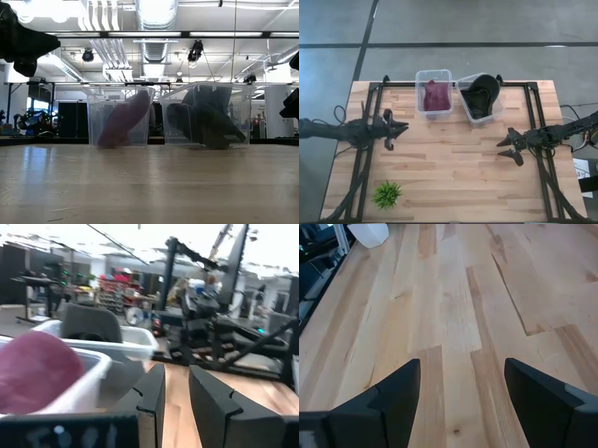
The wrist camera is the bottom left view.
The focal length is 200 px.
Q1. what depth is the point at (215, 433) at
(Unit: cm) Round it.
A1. 7 cm

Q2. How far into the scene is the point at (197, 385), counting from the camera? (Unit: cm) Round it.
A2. 9 cm

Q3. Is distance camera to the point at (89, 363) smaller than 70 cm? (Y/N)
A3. Y

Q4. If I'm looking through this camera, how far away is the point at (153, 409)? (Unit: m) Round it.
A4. 0.06 m

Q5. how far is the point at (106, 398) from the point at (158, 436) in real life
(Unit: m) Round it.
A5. 0.42 m

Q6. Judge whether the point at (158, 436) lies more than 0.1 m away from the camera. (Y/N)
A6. N

